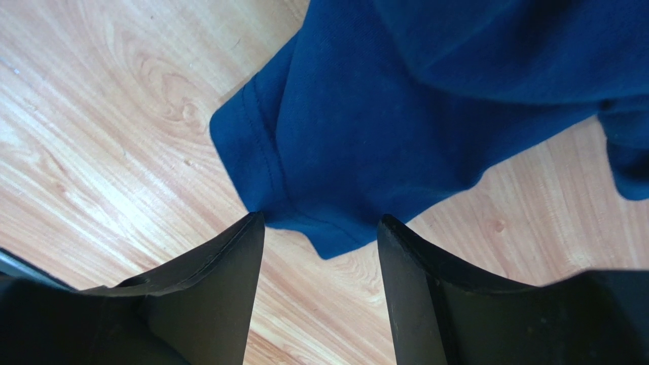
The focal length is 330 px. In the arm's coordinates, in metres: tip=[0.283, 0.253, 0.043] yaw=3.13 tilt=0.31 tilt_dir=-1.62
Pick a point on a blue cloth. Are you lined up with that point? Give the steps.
Blue cloth: pixel (413, 87)
Spot straight below the gripper: (318, 200)
Error right in the picture ≈ 0.038 m
Error up in the picture ≈ 0.055 m
Picture right, in the arm's axes = (cos(yaw), sin(yaw)) = (cos(3.13), sin(3.13)) = (-1.000, 0.012)
Picture up, in the arm's axes = (-sin(yaw), cos(yaw)) = (-0.012, -1.000)
Move = error right × picture right + error up × picture up = 0.038 × (-1.000, 0.012) + 0.055 × (-0.012, -1.000) = (-0.039, -0.055) m
Goal = tip + move = (0.283, 0.253) + (-0.039, -0.055) = (0.244, 0.198) m
Length of the move = √((-0.039)² + (-0.055)²) = 0.067 m
Lined up (within 0.02 m)? 0.067 ≥ 0.02, so no
